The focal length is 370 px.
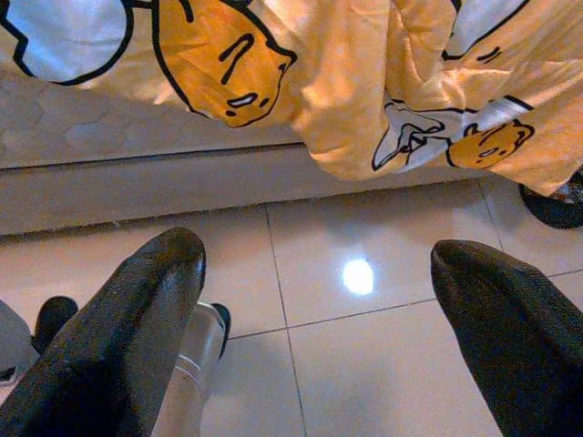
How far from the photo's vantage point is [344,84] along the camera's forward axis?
1.151 ft

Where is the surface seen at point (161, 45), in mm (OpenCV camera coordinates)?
(-106, -141, 302)

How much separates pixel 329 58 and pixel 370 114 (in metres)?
0.075

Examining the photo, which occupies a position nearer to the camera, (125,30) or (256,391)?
(125,30)

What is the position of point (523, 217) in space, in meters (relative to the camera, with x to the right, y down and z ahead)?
(0.549, 0.000, 0.874)

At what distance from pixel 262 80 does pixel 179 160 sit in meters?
0.221

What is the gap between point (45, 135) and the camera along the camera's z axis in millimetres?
413

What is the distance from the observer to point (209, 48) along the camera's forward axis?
12.12 inches

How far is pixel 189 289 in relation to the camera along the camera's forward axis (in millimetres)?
94

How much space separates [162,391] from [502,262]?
7.8 cm

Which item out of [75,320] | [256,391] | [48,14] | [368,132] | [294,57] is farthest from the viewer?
[256,391]

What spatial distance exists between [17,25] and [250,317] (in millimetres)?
556

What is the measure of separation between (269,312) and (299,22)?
532 millimetres

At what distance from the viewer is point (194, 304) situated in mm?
100

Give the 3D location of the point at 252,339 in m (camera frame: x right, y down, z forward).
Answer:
(-0.071, 0.227, 0.688)

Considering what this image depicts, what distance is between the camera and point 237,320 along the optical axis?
0.693 meters

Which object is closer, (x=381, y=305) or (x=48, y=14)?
(x=48, y=14)

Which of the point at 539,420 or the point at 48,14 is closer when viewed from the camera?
the point at 539,420

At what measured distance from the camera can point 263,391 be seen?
26.12 inches

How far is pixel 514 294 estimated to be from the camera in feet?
0.231

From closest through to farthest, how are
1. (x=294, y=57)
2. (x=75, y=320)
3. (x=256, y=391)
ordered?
(x=75, y=320)
(x=294, y=57)
(x=256, y=391)

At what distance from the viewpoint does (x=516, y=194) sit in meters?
0.890

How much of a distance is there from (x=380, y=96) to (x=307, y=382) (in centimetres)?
53.2
